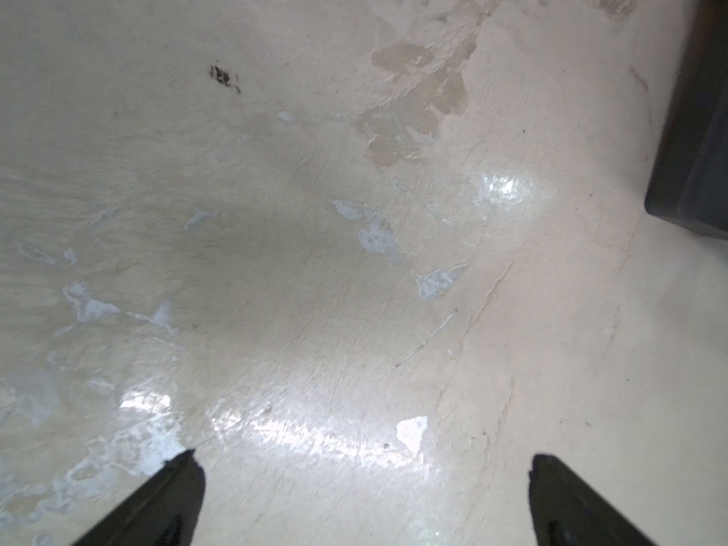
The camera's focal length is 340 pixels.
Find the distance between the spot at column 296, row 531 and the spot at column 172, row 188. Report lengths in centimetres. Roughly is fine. approx 15 centimetres
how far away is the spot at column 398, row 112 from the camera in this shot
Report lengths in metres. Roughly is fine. 0.15 metres, roughly.
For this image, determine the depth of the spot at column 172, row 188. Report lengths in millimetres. I'd estimate 133 millimetres.
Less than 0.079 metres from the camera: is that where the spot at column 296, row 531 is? No.
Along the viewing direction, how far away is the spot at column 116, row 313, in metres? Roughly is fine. The camera is 0.13 metres from the spot at column 116, row 313.
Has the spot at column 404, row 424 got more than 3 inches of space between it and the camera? Yes.
